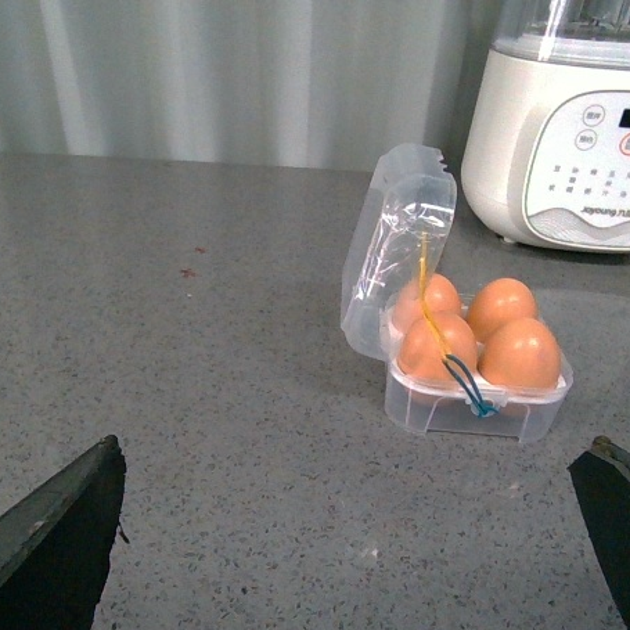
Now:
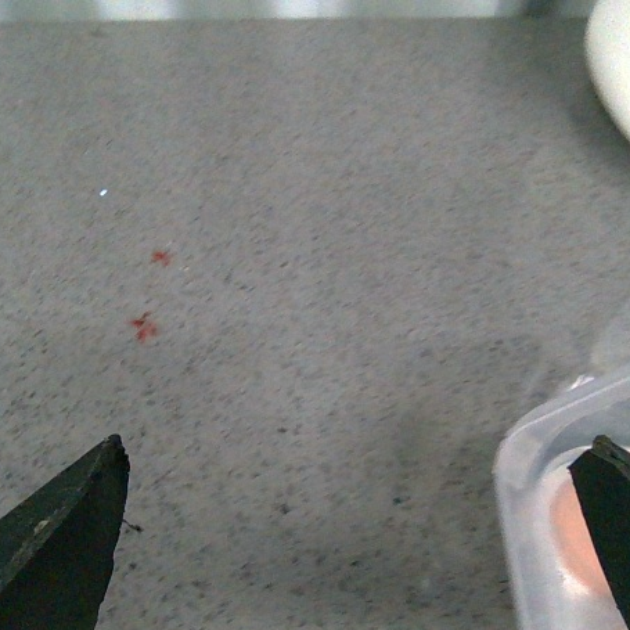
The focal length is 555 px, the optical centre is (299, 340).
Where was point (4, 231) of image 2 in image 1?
[108, 236]
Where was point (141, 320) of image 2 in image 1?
[186, 270]
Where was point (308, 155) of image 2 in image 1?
[291, 220]
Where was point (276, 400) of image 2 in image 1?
[259, 301]
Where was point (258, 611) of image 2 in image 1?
[240, 362]
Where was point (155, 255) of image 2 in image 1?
[196, 249]
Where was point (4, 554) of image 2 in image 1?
on the gripper
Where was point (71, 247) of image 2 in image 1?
[147, 243]
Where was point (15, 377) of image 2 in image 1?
[114, 285]
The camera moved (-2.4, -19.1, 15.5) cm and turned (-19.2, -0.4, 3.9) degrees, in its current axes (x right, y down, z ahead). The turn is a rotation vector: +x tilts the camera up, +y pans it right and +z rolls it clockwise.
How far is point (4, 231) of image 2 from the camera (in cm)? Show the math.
In image 1: (108, 236)
Lens distortion: small
Corrected for the turn = (108, 236) rotated by (19.2, 0.4, -3.9) degrees = (74, 39)
Parallax in y = 39 - 231 = -192 px
Pixels from centre = 39 - 340 = -301 px
Depth = (focal length * move down - pixels from centre * move ahead) / parallax = (555 * (-19.1) - (-301) * 15.5) / (-192) = (-10600.5 - (-4665.5)) / (-192) = -5935 / (-192) = 30.9 cm
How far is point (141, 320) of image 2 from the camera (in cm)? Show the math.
In image 1: (186, 270)
Lens distortion: small
Corrected for the turn = (186, 270) rotated by (19.2, 0.4, -3.9) degrees = (167, 74)
Parallax in y = 74 - 320 = -246 px
Pixels from centre = 74 - 340 = -266 px
Depth = (focal length * move down - pixels from centre * move ahead) / parallax = (555 * (-19.1) - (-266) * 15.5) / (-246) = (-10600.5 - (-4123)) / (-246) = -6477.5 / (-246) = 26.3 cm
